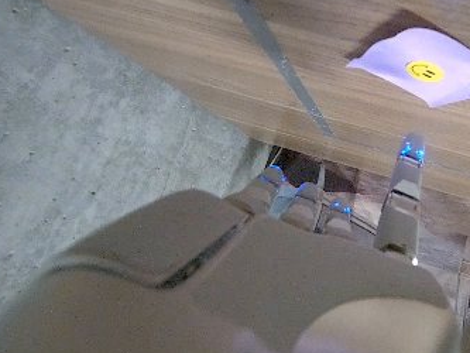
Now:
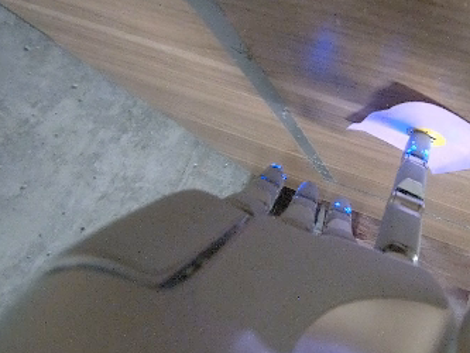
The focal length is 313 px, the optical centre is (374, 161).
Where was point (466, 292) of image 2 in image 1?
[464, 237]
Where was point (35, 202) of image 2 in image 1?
[45, 168]
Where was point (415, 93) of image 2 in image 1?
[414, 21]
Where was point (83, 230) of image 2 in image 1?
[94, 196]
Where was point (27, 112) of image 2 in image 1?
[25, 77]
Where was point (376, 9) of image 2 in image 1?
out of view
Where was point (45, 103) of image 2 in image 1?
[41, 68]
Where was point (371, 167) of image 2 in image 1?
[370, 114]
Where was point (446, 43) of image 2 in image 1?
out of view
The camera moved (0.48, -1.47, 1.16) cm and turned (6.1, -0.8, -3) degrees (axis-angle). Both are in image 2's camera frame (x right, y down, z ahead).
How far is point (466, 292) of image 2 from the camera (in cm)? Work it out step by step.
Match in image 1: (464, 237)
Lens distortion: small, but non-square pixels can throw off triangulation
Estimated depth ≈ 62.0 cm
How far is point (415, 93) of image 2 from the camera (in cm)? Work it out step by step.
Match in image 1: (414, 21)
Lens distortion: small, but non-square pixels can throw off triangulation
Estimated depth ≈ 15.2 cm
